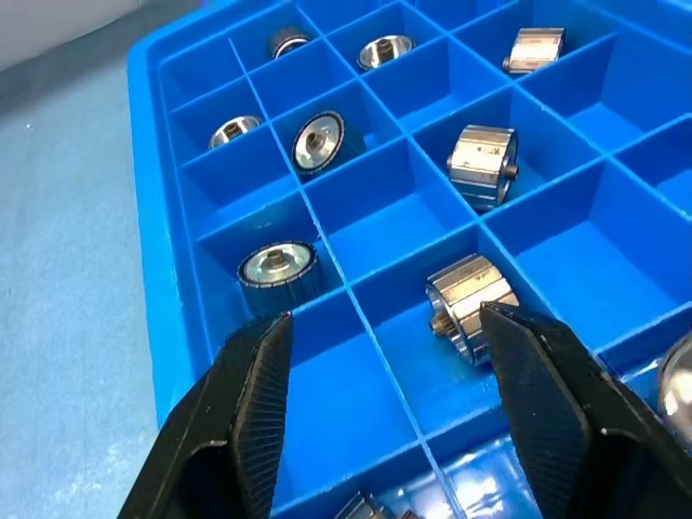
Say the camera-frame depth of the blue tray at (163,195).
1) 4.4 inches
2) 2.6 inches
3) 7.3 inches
3
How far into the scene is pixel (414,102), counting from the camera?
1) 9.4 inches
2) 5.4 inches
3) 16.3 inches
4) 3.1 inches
1
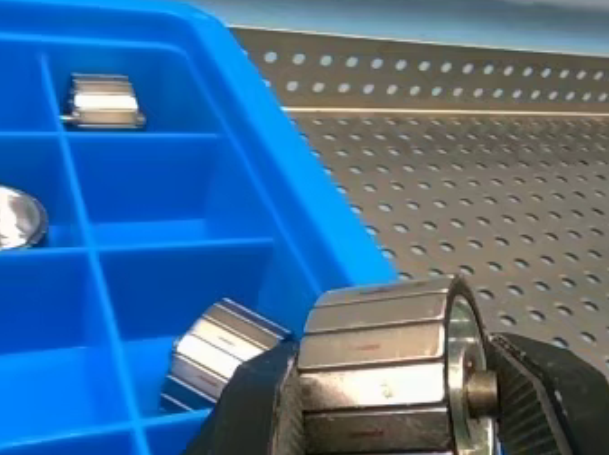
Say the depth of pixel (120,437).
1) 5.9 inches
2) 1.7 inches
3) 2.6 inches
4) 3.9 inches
1
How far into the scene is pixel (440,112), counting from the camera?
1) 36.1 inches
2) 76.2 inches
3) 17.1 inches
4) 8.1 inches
3
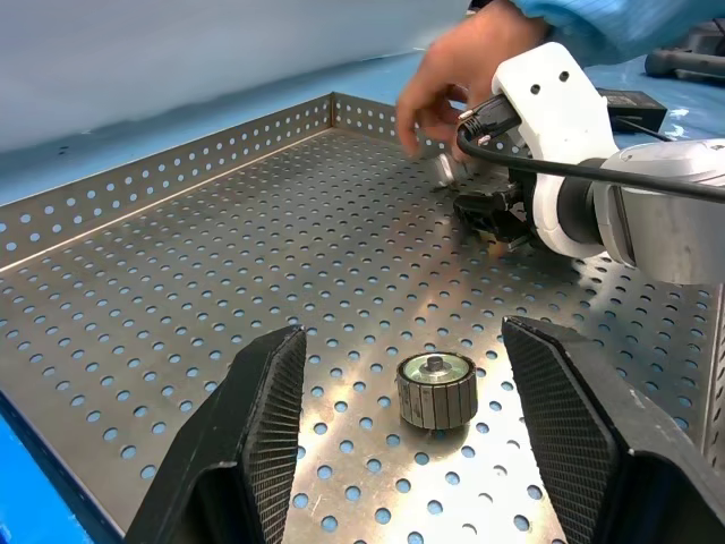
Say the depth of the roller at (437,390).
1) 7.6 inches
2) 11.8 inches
1
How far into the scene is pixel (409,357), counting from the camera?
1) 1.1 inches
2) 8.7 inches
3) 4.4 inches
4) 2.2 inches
2
